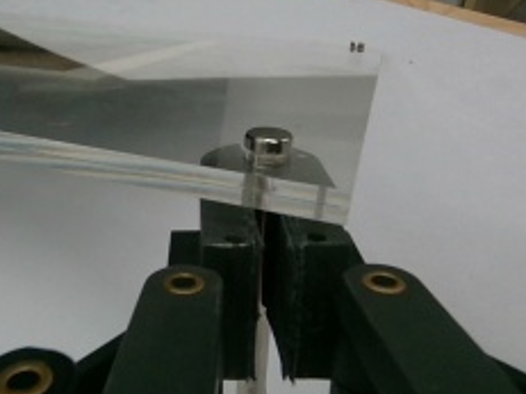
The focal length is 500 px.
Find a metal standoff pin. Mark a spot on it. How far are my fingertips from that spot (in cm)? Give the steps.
Where the fingertips would meet: pixel (249, 210), depth ≈ 11.2 cm
Metal standoff pin: pixel (267, 140), depth ≈ 10.8 cm
Ahead = object depth - fingertip depth = 10.8 - 11.2 = -0.4 cm
Right of the fingertips ≈ 0.4 cm
Down from the fingertips ≈ -1.6 cm
Straight-line distance = √(ahead² + right² + down²) = √((-0.4)² + 0.4² + (-1.6)²) = 1.7 cm
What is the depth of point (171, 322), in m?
0.064
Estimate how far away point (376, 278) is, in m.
0.073
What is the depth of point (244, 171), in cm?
10.1
